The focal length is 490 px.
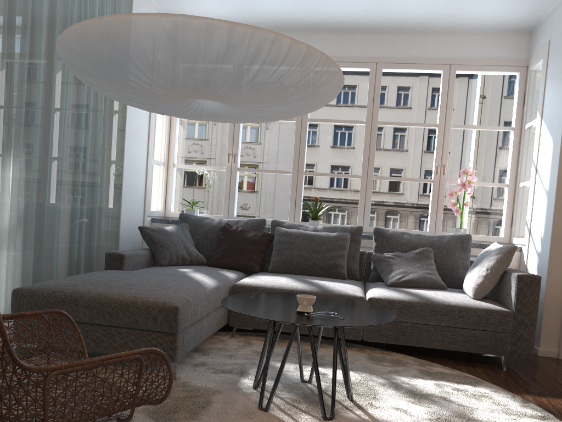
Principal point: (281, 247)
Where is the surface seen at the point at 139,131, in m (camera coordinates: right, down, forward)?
(-1.29, -1.05, 4.40)

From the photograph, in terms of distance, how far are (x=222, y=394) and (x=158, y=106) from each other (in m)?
1.56

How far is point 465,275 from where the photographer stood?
3675 millimetres

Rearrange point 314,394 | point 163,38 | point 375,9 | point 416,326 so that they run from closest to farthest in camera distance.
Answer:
point 163,38
point 314,394
point 416,326
point 375,9

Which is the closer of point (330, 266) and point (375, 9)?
point (330, 266)

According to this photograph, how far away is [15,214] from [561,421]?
319 cm

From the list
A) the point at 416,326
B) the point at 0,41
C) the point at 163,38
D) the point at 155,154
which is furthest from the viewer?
the point at 155,154

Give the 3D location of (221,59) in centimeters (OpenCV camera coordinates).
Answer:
(-25, -77, 200)

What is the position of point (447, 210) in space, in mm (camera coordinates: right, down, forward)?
(18738, -4199, 54597)

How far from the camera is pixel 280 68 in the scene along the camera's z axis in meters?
2.10

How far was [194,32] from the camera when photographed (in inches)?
74.7

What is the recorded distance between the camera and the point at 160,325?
2.51 meters

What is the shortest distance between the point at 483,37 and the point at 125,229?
3.76 meters

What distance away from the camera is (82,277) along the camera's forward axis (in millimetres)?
2984

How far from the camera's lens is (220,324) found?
10.9 ft

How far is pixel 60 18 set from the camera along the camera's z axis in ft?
10.4

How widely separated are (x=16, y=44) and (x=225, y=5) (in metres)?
2.17

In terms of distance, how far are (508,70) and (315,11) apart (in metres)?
1.88

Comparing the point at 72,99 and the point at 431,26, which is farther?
the point at 431,26

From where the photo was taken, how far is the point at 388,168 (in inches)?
2261

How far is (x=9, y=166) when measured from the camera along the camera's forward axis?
2.82 meters

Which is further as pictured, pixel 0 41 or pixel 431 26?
pixel 431 26

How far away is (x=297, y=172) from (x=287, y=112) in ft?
7.41
